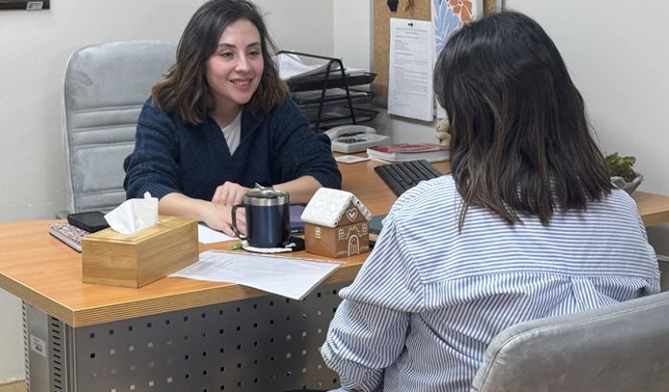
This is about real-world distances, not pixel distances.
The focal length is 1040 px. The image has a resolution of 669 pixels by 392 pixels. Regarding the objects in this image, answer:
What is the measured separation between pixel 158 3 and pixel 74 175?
705 mm

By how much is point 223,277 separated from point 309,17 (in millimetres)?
1962

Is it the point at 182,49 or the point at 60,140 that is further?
the point at 60,140

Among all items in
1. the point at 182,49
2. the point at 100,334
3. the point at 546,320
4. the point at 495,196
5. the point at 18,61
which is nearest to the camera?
the point at 546,320

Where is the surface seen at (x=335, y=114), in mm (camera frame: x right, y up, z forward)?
(3, 276, 3494)

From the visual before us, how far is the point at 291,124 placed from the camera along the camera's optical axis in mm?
2776

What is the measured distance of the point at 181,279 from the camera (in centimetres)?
198

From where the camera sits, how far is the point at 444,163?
10.3 ft

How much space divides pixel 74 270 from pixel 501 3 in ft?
5.40

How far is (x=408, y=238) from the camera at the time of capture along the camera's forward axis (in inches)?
62.1

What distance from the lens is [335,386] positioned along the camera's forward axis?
2444 mm

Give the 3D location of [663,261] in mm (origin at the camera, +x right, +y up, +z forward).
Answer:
(812, -161, 2547)

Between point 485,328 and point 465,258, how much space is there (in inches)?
4.5

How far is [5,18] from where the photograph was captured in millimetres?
3159

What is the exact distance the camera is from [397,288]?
1.60m

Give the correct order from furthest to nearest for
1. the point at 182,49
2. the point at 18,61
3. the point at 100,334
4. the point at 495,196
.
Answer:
the point at 18,61, the point at 182,49, the point at 100,334, the point at 495,196

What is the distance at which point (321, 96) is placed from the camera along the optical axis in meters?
3.43

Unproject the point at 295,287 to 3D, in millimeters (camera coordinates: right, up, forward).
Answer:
(-74, -171, 1940)

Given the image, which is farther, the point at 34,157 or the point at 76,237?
the point at 34,157

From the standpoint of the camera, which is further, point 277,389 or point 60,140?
point 60,140

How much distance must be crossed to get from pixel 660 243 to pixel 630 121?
35cm

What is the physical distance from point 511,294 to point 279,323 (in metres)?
0.86

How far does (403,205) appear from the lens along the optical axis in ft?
5.31
